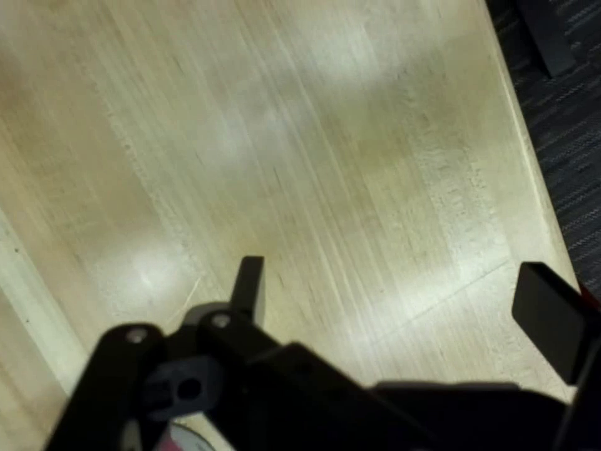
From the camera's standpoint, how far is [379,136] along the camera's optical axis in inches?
8.62

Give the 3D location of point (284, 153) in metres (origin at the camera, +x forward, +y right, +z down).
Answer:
(0.226, -0.008, -0.035)

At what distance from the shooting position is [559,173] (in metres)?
1.145

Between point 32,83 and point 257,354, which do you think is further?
point 32,83

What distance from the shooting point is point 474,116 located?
212mm

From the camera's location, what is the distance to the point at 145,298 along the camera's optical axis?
253mm

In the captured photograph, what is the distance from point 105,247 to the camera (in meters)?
0.248

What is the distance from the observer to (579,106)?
3.618 ft

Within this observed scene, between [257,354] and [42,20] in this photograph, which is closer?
[257,354]

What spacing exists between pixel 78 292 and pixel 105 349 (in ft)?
0.560

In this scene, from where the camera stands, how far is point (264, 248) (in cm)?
23.9

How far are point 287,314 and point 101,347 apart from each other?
0.478 feet

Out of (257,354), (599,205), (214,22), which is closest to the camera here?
(257,354)

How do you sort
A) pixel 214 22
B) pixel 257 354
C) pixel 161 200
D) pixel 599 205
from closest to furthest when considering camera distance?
pixel 257 354 → pixel 214 22 → pixel 161 200 → pixel 599 205

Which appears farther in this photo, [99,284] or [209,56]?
[99,284]

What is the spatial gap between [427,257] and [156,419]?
0.170m

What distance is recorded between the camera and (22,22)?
0.224m

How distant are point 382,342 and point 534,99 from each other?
1074 mm

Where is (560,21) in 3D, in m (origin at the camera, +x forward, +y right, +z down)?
(1.058, 0.604, -0.474)

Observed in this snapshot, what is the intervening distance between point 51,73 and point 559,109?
1.175m

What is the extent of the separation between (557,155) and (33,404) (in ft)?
3.957

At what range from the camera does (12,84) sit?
23.2 cm

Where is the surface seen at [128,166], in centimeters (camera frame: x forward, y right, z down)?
(23.6, -8.8, -3.0)
